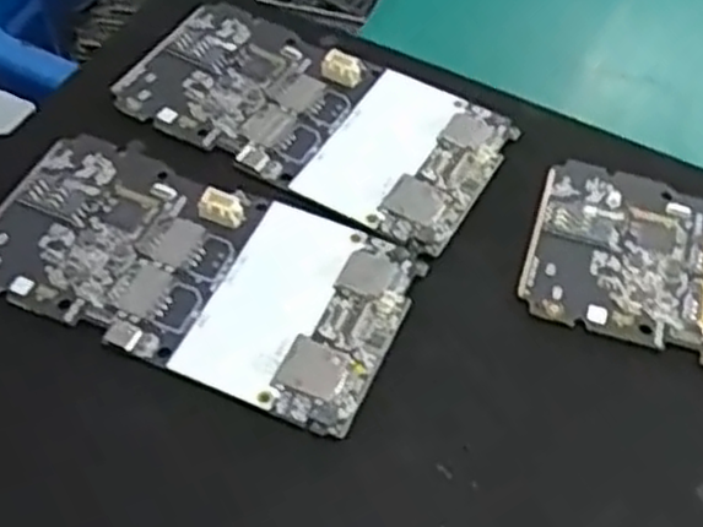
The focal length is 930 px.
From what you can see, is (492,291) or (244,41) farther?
(244,41)

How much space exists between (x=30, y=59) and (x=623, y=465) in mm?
485

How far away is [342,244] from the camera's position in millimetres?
289

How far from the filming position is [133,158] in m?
0.310

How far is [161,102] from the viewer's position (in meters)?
0.325

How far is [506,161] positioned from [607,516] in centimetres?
12.4

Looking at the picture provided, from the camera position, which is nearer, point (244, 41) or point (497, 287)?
point (497, 287)

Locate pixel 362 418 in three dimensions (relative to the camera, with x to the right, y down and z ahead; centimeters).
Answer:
(0.3, 4.3, 25.8)

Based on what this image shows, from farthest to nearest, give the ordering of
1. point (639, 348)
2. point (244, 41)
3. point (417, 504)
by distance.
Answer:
1. point (244, 41)
2. point (639, 348)
3. point (417, 504)

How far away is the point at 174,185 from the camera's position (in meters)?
0.304

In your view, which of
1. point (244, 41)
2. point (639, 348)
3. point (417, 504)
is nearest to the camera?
point (417, 504)

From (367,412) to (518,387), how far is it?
44 millimetres

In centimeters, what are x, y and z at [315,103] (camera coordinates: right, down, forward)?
(-1.2, -5.6, 32.4)

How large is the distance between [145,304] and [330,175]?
0.242ft

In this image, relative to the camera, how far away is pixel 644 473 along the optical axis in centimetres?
25.2

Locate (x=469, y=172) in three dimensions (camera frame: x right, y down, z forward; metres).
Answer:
(0.039, -0.030, 0.308)

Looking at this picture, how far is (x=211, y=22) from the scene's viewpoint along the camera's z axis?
0.349 metres

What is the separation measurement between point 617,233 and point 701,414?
6.4 centimetres

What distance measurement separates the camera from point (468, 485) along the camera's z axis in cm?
25.0

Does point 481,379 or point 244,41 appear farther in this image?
point 244,41

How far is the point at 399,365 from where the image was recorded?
0.883 feet

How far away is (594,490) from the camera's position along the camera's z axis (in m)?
0.250

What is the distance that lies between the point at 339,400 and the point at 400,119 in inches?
4.25
